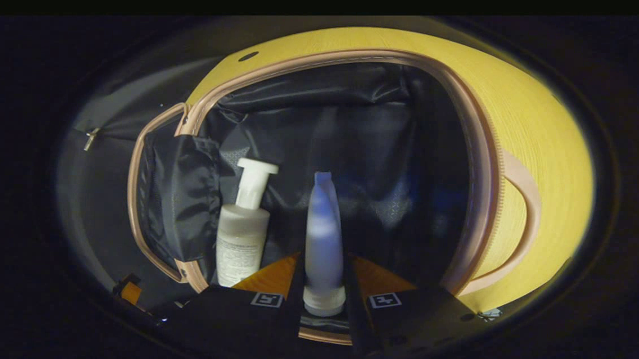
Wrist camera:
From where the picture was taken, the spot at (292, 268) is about 108 millimetres away.
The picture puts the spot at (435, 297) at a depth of 49 millimetres.
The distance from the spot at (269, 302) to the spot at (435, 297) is 88 millimetres.
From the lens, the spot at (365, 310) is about 56 millimetres away.
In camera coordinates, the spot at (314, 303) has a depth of 96 millimetres.
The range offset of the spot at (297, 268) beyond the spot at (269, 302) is 50 millimetres.
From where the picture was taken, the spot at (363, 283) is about 86 millimetres away.
